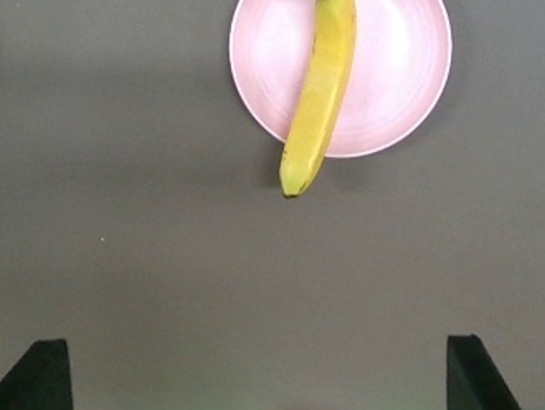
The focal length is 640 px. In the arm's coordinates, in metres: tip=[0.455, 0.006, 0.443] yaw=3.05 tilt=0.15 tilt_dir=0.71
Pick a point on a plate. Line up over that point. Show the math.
Plate: at (402, 60)
Where the gripper would land: (332, 82)
Error right in the image ≈ 0.062 m
Error up in the image ≈ 0.016 m
Image right, in the arm's axes = (cos(yaw), sin(yaw)) = (cos(3.05), sin(3.05)) = (-0.996, 0.091)
Image up, in the arm's axes = (-sin(yaw), cos(yaw)) = (-0.091, -0.996)
Move = error right · image right + error up · image up = 0.062 · (-0.996, 0.091) + 0.016 · (-0.091, -0.996) = (-0.063, -0.010) m
New position = tip + move = (0.455, 0.006) + (-0.063, -0.010) = (0.392, -0.004) m
Length of the move = √((-0.063)² + (-0.010)²) = 0.064 m
Already lined up (within 0.02 m)? 0.064 ≥ 0.02, so no
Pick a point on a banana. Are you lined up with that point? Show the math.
Banana: at (327, 71)
Where the gripper would land: (332, 82)
Error right in the image ≈ -0.005 m
Error up in the image ≈ 0.009 m
Image right, in the arm's axes = (cos(yaw), sin(yaw)) = (cos(3.05), sin(3.05)) = (-0.996, 0.091)
Image up, in the arm's axes = (-sin(yaw), cos(yaw)) = (-0.091, -0.996)
Move = error right · image right + error up · image up = -0.005 · (-0.996, 0.091) + 0.009 · (-0.091, -0.996) = (0.004, -0.009) m
New position = tip + move = (0.455, 0.006) + (0.004, -0.009) = (0.459, -0.003) m
Length of the move = √(0.004² + (-0.009)²) = 0.010 m
Lined up (within 0.02 m)? 0.010 < 0.02, so yes
